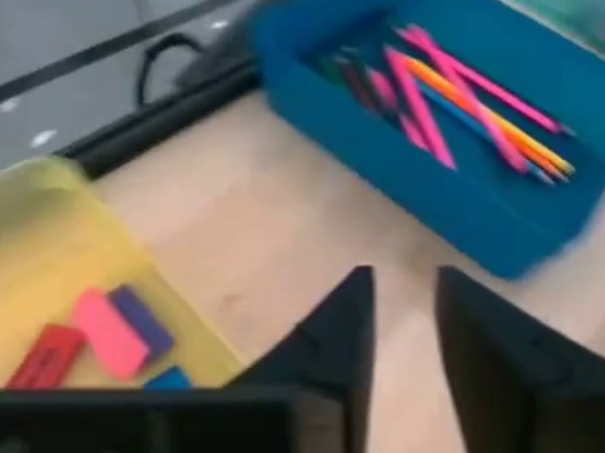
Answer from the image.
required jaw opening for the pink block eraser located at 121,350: 2.0 centimetres
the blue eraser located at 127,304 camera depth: 26.5 centimetres
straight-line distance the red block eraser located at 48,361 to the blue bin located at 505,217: 25.4 centimetres
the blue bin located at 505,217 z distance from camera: 27.7 centimetres
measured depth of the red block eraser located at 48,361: 24.3 centimetres
